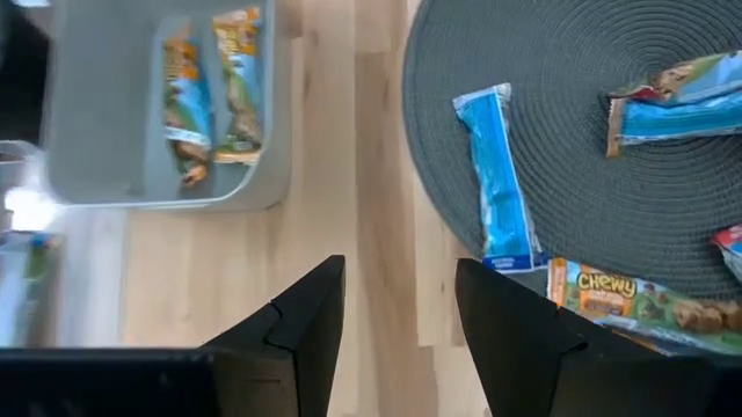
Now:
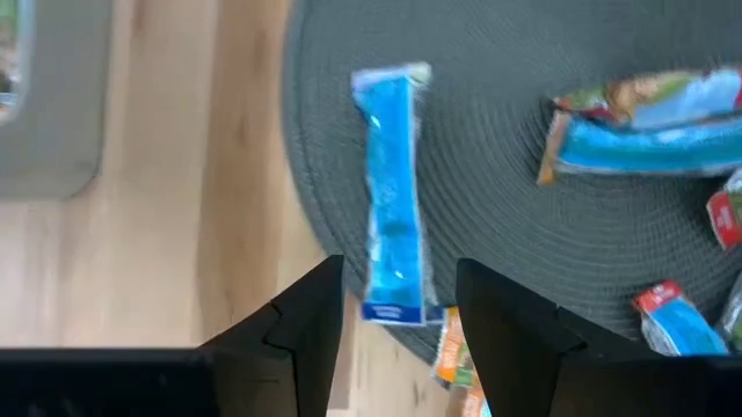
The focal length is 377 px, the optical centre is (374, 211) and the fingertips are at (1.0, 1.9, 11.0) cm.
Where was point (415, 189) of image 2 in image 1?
[513, 168]
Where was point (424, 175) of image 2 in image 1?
[516, 161]
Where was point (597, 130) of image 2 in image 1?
[648, 107]
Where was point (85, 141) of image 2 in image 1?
[282, 170]
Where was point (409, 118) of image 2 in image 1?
[501, 119]
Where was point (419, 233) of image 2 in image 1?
[521, 198]
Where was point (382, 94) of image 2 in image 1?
[478, 106]
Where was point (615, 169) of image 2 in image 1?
[670, 135]
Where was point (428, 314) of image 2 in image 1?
[535, 261]
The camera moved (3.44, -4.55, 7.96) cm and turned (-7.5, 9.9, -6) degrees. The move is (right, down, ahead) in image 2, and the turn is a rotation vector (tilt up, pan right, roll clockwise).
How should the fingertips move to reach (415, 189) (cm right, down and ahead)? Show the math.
Same point in image 1: (513, 168)
Lens distortion: small
Corrected for the turn = (513, 168) rotated by (7.5, -9.9, 6) degrees = (451, 131)
Parallax in y = 131 - 189 = -58 px
Pixels from centre = 131 - 211 = -80 px
Depth = (focal length * move down - pixels from centre * move ahead) / parallax = (377 * (-4.55) - (-80) * 7.96) / (-58) = (-1715.35 - (-636.8)) / (-58) = -1078.55 / (-58) = 18.6 cm
Right of the camera = (x - centre x) * depth / focal length = (415 - 374) * 18.6 / 377 = 2.0 cm
Down from the camera = (y - centre y) * depth / focal length = (189 - 211) * 18.6 / 377 = -1.1 cm
Offset = (right, down, depth) - fingertips = (2.0, -1.1, 18.6) - (1.0, 1.9, 11.0) = (1.0, -3.0, 7.6) cm
Between the fingers? no
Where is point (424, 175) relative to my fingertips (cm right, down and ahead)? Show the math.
Same point in image 1: (516, 161)
Lens distortion: small
Corrected for the turn = (516, 161) rotated by (7.5, -9.9, 6) degrees = (455, 125)
Parallax in y = 125 - 175 = -50 px
Pixels from centre = 125 - 211 = -86 px
Depth = (focal length * move down - pixels from centre * move ahead) / parallax = (377 * (-4.55) - (-86) * 7.96) / (-50) = (-1715.35 - (-684.56)) / (-50) = -1030.79 / (-50) = 20.6 cm
Right of the camera = (x - centre x) * depth / focal length = (424 - 374) * 20.6 / 377 = 2.7 cm
Down from the camera = (y - centre y) * depth / focal length = (175 - 211) * 20.6 / 377 = -2.0 cm
Offset = (right, down, depth) - fingertips = (2.7, -2.0, 20.6) - (1.0, 1.9, 11.0) = (1.7, -3.9, 9.6) cm
Between the fingers? no
